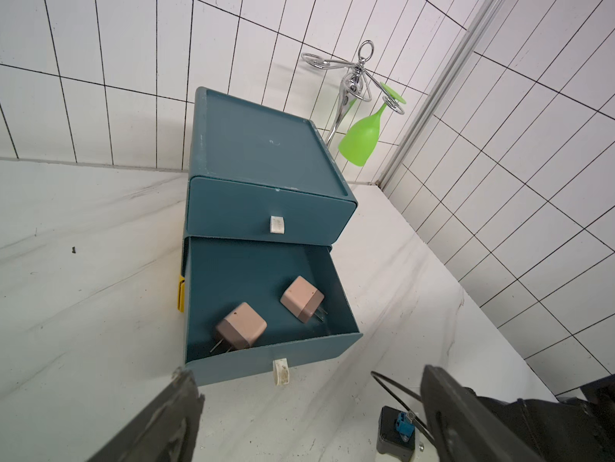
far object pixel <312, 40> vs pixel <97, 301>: Pixel <312, 40>
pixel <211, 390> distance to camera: 12.5 in
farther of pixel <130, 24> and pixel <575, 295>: Pixel <575, 295>
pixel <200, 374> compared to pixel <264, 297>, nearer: Pixel <200, 374>
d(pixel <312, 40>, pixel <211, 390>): 24.8 in
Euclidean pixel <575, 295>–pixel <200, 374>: 29.5 in
